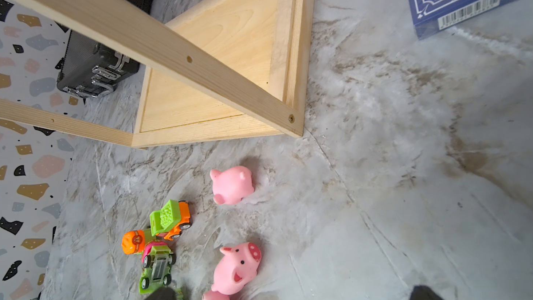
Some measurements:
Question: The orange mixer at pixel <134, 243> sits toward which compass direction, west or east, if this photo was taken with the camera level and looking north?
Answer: west

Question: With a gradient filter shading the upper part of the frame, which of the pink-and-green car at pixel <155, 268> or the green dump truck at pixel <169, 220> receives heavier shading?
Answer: the green dump truck

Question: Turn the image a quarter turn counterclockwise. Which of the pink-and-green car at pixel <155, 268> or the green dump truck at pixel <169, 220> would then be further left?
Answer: the green dump truck

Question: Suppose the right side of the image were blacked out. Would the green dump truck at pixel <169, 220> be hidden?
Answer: no

